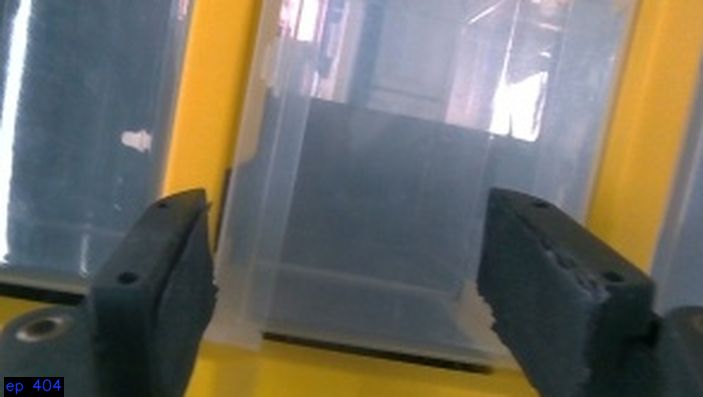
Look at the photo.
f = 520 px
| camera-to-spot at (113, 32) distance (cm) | 10.4 |
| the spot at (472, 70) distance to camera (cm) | 12.1 |
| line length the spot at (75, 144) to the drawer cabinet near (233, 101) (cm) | 3.6 |
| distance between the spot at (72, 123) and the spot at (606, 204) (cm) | 11.6 |
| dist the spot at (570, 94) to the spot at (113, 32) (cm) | 10.2 |
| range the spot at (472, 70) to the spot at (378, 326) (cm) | 6.2 |
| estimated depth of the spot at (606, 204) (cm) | 12.0 |
